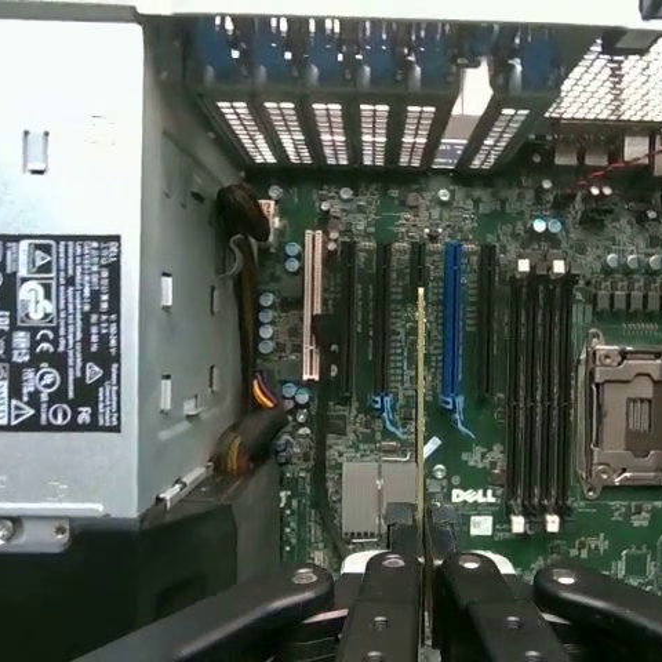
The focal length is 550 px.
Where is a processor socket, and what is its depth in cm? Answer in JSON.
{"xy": [636, 393], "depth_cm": 32.8}
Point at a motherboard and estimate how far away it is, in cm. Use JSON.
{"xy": [600, 421], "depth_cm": 32.8}
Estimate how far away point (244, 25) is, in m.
0.200
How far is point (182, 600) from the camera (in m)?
0.191
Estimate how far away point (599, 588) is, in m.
0.096
